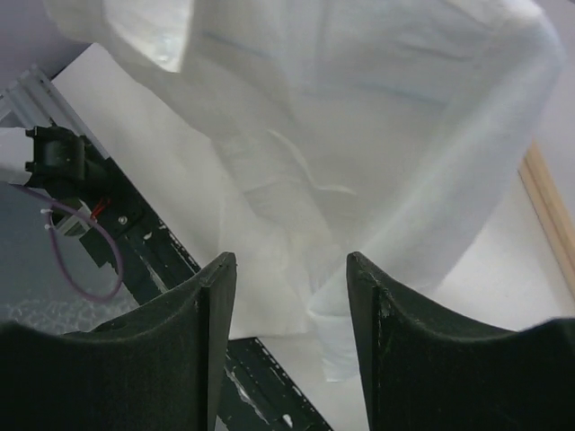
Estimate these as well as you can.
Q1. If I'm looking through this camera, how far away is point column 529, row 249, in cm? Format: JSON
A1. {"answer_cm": 48.6}

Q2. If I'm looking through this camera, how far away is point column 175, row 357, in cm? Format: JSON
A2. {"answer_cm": 7.4}

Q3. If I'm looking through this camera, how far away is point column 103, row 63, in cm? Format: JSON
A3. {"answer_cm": 65.9}

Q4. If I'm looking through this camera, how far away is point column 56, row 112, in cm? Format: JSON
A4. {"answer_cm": 64.7}

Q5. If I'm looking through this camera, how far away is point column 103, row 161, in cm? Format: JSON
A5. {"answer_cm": 60.8}

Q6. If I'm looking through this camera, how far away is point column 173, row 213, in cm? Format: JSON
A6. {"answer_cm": 58.0}

